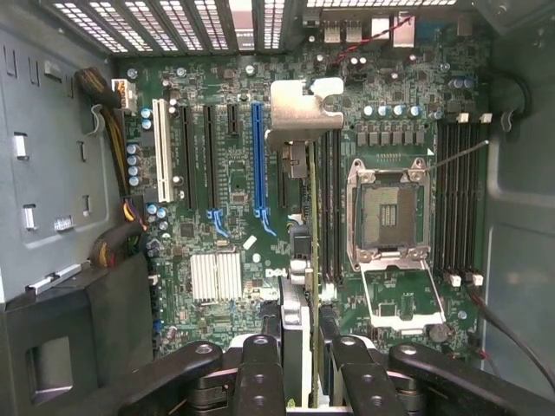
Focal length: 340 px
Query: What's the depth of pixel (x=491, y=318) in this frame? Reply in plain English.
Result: The camera is separated from pixel (x=491, y=318) by 28.2 cm.
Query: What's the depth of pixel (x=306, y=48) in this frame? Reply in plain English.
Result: The camera is separated from pixel (x=306, y=48) by 29.1 cm.
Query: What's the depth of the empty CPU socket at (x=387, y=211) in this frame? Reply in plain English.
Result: The camera is separated from the empty CPU socket at (x=387, y=211) by 30.9 cm.
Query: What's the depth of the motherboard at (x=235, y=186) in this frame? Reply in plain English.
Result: The camera is separated from the motherboard at (x=235, y=186) by 30.4 cm.
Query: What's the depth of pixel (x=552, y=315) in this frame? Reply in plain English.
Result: The camera is separated from pixel (x=552, y=315) by 24.5 cm.
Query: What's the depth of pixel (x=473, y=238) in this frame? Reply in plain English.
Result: The camera is separated from pixel (x=473, y=238) by 31.4 cm.
